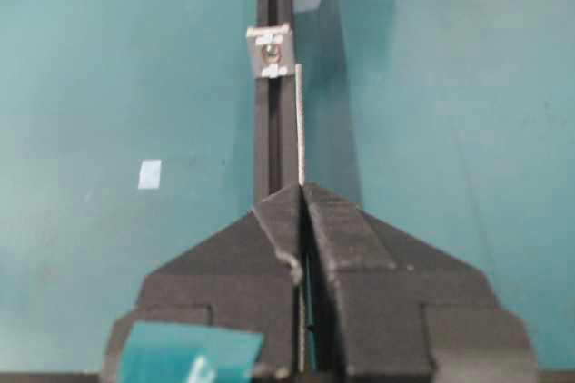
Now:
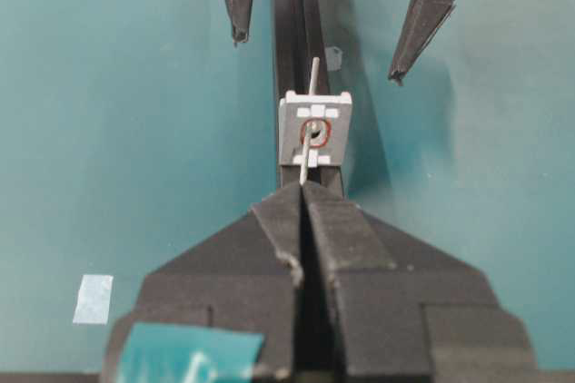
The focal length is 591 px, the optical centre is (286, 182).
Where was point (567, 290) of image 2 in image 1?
[469, 149]
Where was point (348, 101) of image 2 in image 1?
[287, 29]
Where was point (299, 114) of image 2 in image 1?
[257, 42]
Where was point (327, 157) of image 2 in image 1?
[284, 68]
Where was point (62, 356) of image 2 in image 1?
[132, 209]
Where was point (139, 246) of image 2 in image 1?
[176, 143]
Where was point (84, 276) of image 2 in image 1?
[143, 163]
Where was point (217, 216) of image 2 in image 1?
[227, 120]
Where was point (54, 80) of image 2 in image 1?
[114, 40]
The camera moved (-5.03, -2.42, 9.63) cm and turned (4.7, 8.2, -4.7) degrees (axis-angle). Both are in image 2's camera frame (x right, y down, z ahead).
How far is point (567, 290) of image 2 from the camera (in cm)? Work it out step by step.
Match in image 1: (469, 149)
Lens distortion: small
Without the rotation = (469, 149) rotated by (-4.7, -8.2, 4.7) degrees = (380, 209)
Disparity in x = 380 − 567 = -187 px
Pixels from centre = 380 − 286 = 94 px
Depth = (focal length × move right − pixels from centre × move ahead) ÷ disparity = (591 × (-5.03) − 94 × 9.63) ÷ (-187) = (-2972.73 − 905.22) ÷ (-187) = -3877.95 ÷ (-187) = 20.7 cm
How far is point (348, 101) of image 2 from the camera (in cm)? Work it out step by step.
Match in image 1: (287, 29)
Lens distortion: small
Without the rotation = (287, 29) rotated by (-4.7, -8.2, 4.7) degrees = (213, 76)
Disparity in x = 213 − 348 = -135 px
Pixels from centre = 213 − 286 = -73 px
Depth = (focal length × move right − pixels from centre × move ahead) ÷ disparity = (591 × (-5.03) − (-73) × 9.63) ÷ (-135) = (-2972.73 − (-702.99)) ÷ (-135) = -2269.74 ÷ (-135) = 16.8 cm
